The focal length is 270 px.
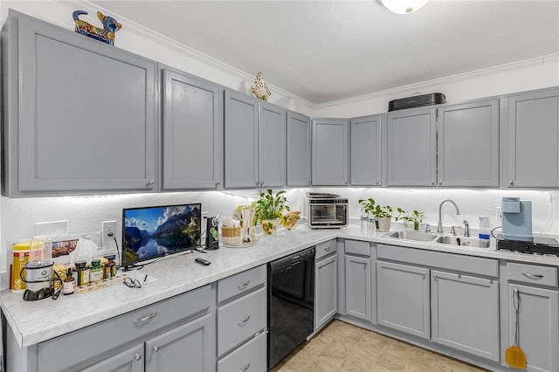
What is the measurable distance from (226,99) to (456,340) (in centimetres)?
291

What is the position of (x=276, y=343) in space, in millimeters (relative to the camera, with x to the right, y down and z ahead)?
(-25, 1266, 2178)

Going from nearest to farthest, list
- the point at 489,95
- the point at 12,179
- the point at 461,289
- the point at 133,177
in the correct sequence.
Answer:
1. the point at 12,179
2. the point at 133,177
3. the point at 461,289
4. the point at 489,95

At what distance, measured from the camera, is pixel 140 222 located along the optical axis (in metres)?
1.95

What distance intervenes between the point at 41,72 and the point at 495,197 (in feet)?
12.3

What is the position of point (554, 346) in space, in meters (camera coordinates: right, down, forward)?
(2.06, 1.20, 2.03)

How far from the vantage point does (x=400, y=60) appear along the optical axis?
262cm

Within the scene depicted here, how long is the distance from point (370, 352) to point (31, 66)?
318cm

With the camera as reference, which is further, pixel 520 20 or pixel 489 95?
pixel 489 95

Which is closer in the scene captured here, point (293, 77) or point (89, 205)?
point (89, 205)

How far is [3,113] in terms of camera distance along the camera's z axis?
1361 millimetres

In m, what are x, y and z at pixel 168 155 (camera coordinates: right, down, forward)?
(-0.77, -0.21, 1.89)

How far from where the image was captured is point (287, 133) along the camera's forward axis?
3070mm

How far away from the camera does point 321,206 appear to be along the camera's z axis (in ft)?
10.8

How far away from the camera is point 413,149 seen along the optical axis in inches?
118

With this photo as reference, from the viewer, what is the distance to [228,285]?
182cm

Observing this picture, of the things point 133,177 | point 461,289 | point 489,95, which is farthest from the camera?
point 489,95

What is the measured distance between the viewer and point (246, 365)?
1958 mm

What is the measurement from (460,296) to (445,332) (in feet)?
1.20

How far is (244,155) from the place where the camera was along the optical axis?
2.50 m

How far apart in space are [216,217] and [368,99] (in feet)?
8.45

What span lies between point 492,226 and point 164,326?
3.14 m

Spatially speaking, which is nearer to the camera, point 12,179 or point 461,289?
point 12,179
